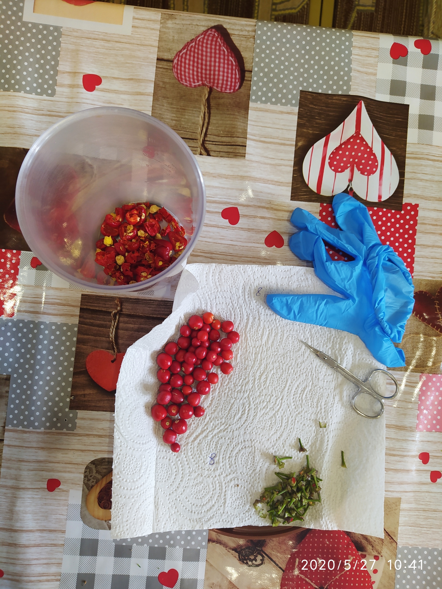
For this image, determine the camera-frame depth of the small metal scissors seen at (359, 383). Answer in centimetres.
Approximately 41.6 cm

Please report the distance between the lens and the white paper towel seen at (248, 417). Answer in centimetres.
Approximately 42.0 cm

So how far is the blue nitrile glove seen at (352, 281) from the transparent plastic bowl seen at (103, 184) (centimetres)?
Approximately 22.0 cm

